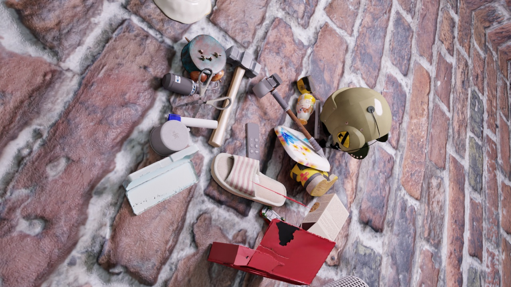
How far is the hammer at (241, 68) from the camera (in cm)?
109.9
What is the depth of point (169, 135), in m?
0.907
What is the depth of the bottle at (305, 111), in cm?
127.8
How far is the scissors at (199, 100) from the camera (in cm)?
101.1
